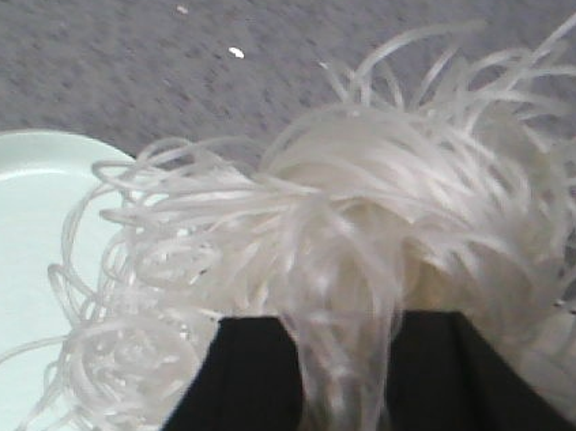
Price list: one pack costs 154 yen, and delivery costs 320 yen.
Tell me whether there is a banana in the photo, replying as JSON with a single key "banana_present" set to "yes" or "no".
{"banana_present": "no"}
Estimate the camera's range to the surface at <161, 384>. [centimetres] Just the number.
16.5
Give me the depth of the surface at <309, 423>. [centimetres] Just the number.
10.2
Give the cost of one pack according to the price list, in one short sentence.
One pack costs 154 yen.
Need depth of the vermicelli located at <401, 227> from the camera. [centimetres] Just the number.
13.5
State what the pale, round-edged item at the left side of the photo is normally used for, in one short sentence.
It is normally used for holding or serving food.
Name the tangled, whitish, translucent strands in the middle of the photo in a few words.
Thin noodles, like vermicelli
